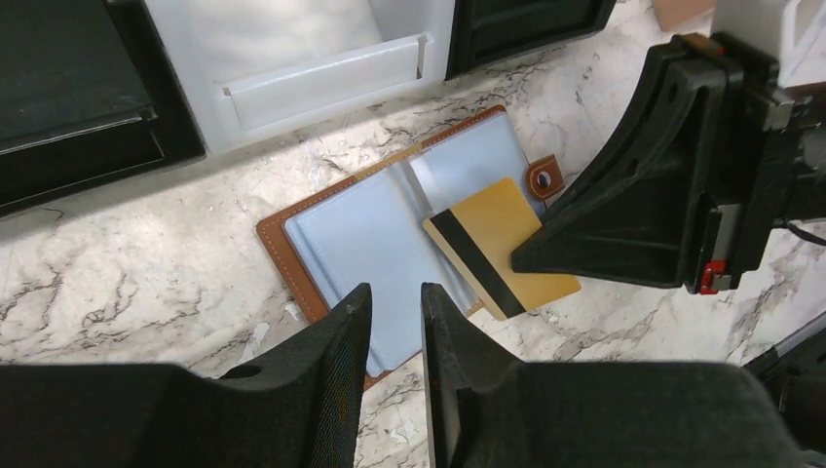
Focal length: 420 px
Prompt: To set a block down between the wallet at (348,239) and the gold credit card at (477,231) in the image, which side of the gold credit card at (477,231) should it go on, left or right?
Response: left

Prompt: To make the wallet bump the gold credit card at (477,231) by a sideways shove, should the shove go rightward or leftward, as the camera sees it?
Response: rightward

